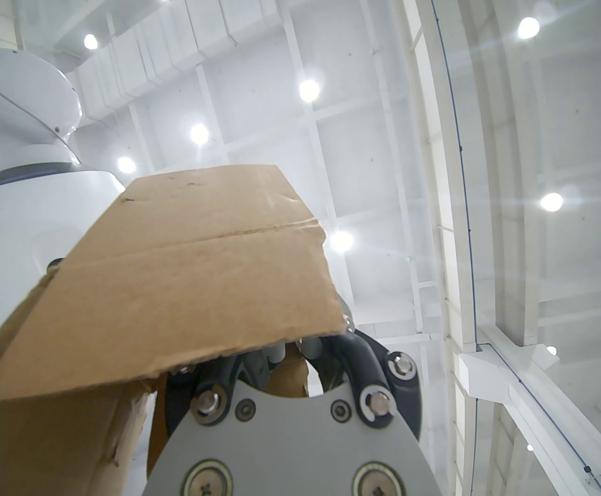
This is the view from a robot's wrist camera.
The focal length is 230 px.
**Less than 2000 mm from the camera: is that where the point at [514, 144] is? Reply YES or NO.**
NO

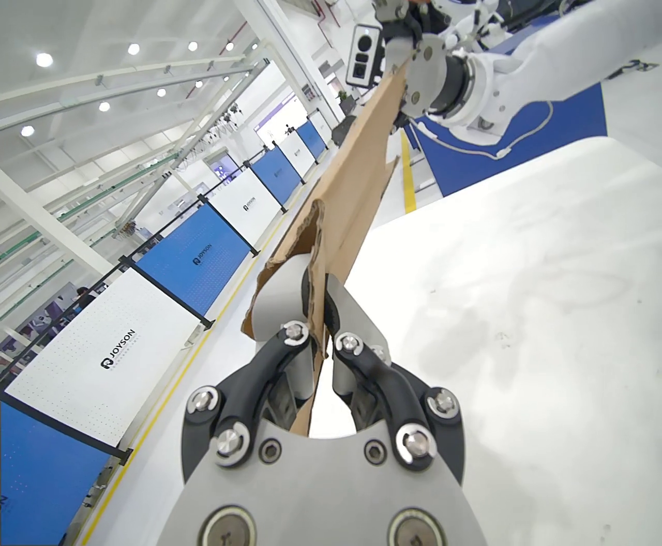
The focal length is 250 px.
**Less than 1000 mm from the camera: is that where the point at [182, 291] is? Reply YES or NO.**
NO

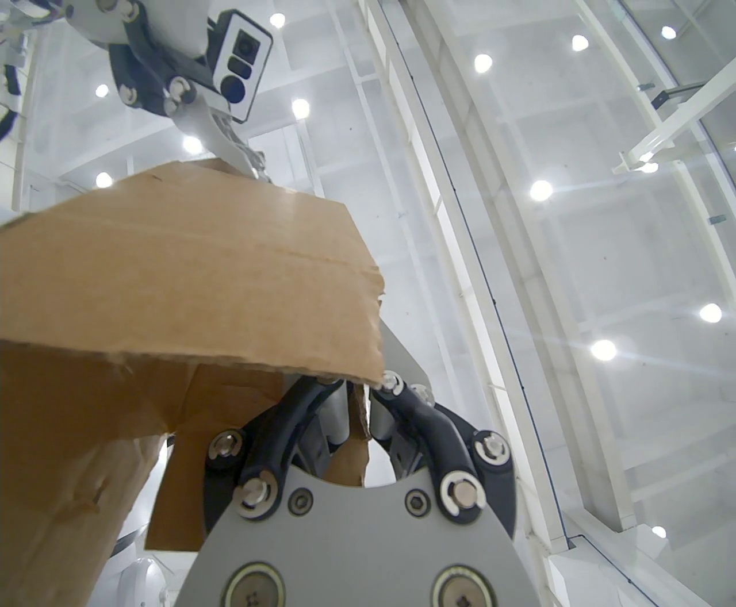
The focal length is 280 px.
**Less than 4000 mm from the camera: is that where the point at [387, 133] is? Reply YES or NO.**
NO

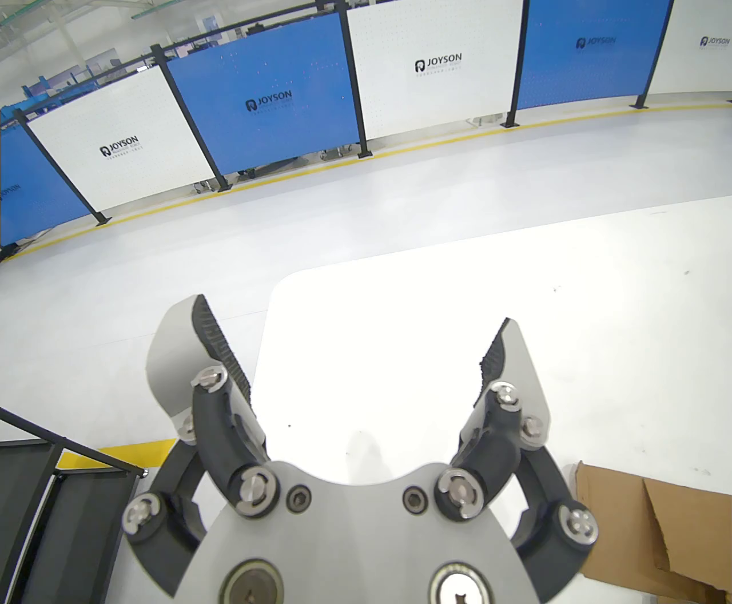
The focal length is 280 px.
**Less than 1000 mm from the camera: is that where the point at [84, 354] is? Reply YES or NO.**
NO

